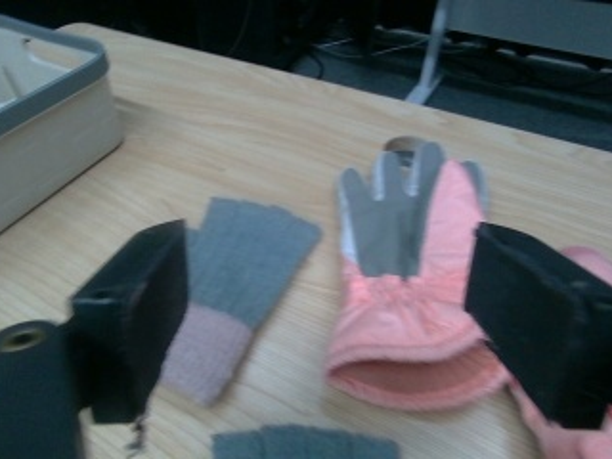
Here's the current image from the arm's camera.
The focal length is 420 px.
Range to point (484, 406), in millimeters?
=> 237 mm
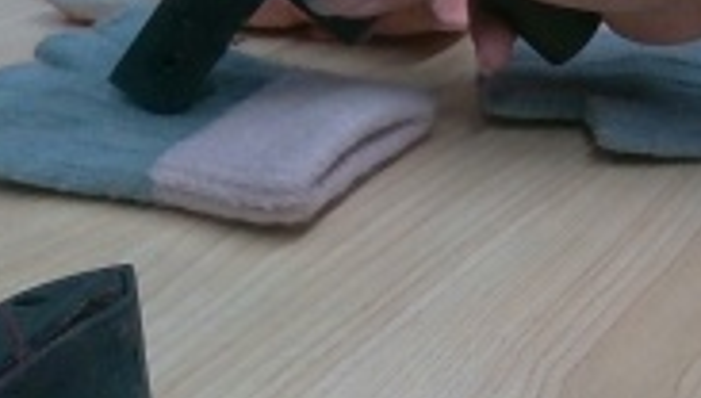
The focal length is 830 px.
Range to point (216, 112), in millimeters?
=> 281 mm
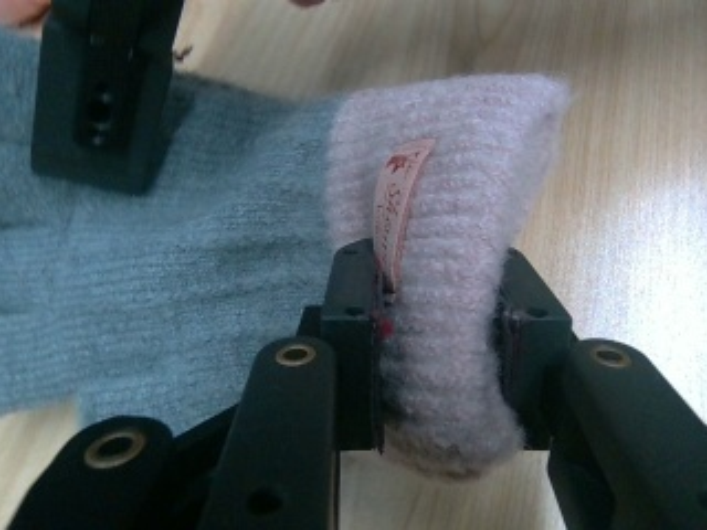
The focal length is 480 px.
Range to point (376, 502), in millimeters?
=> 120 mm
